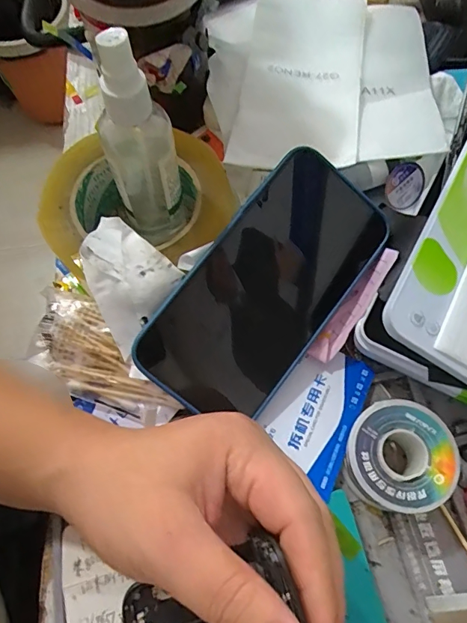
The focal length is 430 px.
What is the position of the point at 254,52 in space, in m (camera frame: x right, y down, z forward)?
(0.016, -0.195, 0.321)

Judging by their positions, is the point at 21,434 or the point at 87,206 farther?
the point at 87,206

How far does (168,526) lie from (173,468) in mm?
22

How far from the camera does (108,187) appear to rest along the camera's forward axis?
0.303 meters

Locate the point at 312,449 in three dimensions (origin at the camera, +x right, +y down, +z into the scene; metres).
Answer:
(0.045, 0.078, 0.242)

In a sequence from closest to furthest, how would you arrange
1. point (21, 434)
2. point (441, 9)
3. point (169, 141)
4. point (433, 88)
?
point (21, 434)
point (169, 141)
point (433, 88)
point (441, 9)

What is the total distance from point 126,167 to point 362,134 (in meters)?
0.156

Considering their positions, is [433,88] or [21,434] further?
[433,88]

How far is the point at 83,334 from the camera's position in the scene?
25.1 cm

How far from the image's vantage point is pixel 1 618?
36.2 centimetres

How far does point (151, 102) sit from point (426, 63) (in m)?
0.219

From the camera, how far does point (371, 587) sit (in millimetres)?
216

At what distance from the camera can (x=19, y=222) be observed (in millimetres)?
1109

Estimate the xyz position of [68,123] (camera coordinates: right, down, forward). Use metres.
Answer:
(-0.141, -0.160, 0.362)

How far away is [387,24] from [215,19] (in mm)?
152

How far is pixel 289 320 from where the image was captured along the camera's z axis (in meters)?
0.310

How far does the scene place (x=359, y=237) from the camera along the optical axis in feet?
1.004

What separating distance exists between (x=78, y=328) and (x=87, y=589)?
138 millimetres

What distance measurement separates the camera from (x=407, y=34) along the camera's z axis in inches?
12.71

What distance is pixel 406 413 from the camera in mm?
224

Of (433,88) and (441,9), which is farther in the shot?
(441,9)

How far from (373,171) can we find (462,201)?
6.8 cm

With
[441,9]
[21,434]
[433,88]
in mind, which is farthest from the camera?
[441,9]
